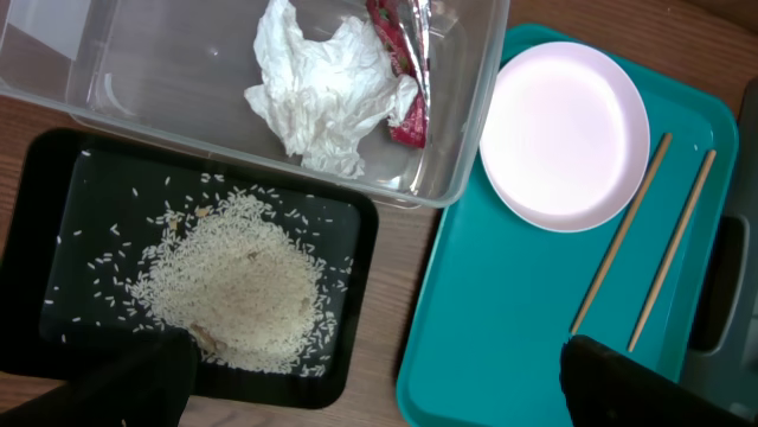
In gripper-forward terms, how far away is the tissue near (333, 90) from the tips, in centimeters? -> That'd be 27.1 cm.
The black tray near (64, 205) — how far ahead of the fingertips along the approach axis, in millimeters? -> Roughly 218 mm.
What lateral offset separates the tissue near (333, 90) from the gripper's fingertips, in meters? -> 0.040 m left, approximately.
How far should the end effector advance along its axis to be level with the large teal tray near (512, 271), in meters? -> About 0.256 m.
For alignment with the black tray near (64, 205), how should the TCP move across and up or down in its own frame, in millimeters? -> Shift 264 mm left and 61 mm down.
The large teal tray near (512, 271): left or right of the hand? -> Hmm, right.
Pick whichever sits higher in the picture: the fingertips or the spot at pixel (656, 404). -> The fingertips are higher in the picture.
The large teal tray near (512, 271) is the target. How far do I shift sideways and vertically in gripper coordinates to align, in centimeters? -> Shift 13.5 cm right and 15.1 cm down.
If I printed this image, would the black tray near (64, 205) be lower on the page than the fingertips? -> No.
